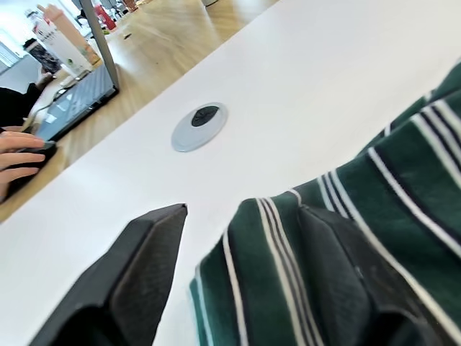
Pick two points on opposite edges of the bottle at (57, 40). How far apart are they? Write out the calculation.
Actual size: about 5.6 cm
Edge pixels: (49, 49), (63, 35)
Size in pixels = sqrt((63 - 49)^2 + (49 - 35)^2) = 20 px
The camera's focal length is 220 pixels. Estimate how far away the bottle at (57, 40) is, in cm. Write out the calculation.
Distance from the camera = focal length * actual size / size in pixels = 220 * 5.6 / 20 = 61.6 cm
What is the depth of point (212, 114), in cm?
20.3
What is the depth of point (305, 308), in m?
0.080
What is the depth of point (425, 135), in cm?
9.2
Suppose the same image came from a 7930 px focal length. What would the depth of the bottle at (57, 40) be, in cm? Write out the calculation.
Distance from the camera = focal length * actual size / size in pixels = 7930 * 5.6 / 20 = 2220.4 cm
